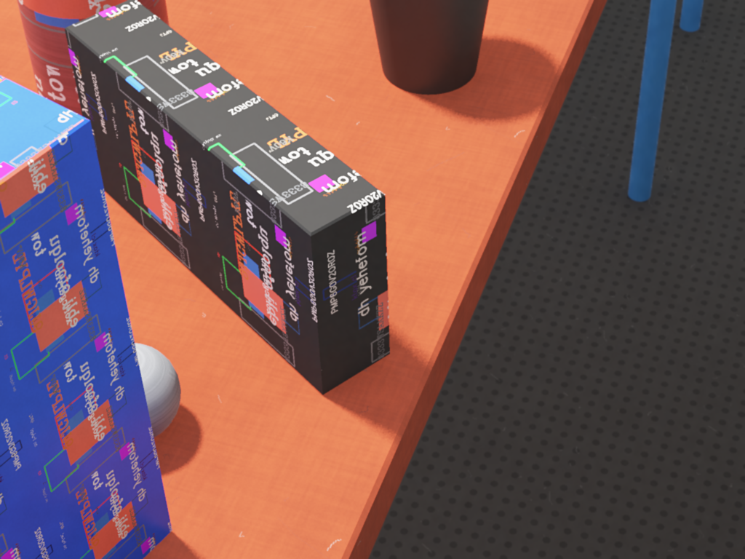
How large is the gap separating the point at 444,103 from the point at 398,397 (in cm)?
19.8

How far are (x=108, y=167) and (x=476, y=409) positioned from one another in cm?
98.2

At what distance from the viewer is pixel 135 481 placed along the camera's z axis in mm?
532

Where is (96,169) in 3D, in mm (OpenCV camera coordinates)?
(-82, -32, 443)

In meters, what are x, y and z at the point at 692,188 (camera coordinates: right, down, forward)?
(0.401, -0.114, 1.879)

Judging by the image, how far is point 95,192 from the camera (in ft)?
1.468

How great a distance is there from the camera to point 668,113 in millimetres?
1989

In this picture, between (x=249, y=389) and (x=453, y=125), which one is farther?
(x=453, y=125)

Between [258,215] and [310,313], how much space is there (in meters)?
0.043

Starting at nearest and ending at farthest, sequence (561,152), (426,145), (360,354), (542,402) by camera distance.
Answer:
(360,354), (426,145), (542,402), (561,152)

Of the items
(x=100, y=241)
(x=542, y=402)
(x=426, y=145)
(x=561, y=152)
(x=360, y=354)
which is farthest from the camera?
(x=561, y=152)

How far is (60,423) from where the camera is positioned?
1.577ft

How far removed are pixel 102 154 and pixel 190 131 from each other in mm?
105

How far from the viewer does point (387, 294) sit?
60.6 centimetres

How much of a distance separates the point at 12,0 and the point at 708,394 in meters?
1.019

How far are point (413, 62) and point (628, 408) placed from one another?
0.947 meters

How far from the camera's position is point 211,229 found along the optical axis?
628 millimetres

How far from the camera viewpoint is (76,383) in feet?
1.573

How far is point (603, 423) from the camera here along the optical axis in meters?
1.607

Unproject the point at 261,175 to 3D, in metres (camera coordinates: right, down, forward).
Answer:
(-0.043, -0.040, 0.578)

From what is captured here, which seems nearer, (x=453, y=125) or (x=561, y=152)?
(x=453, y=125)

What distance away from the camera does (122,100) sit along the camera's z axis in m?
0.640
